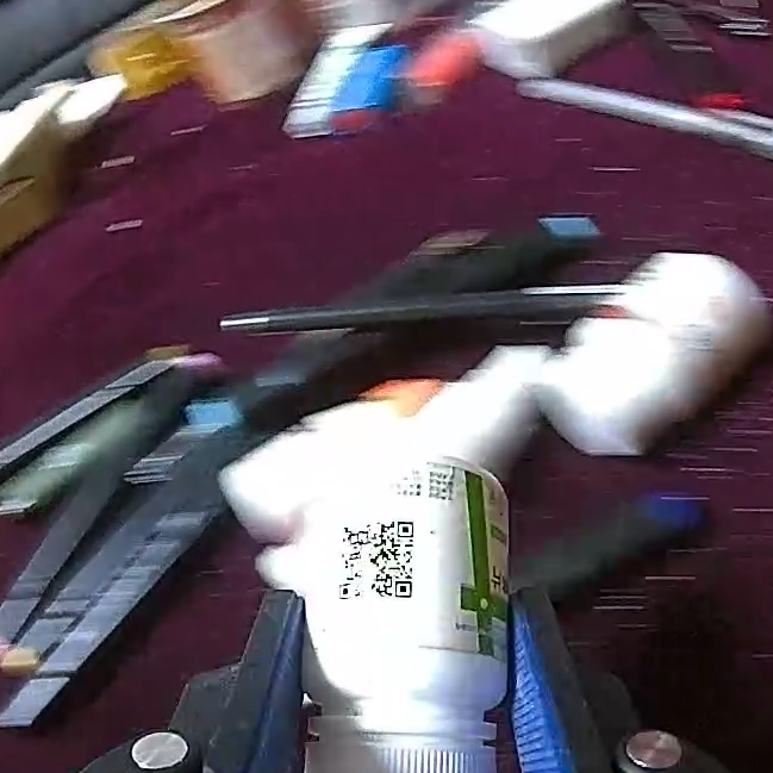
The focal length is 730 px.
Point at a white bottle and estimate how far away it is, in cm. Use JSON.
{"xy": [400, 560], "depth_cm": 11.0}
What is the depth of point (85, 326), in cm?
36.7
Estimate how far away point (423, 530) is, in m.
0.11
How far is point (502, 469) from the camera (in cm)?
22.0
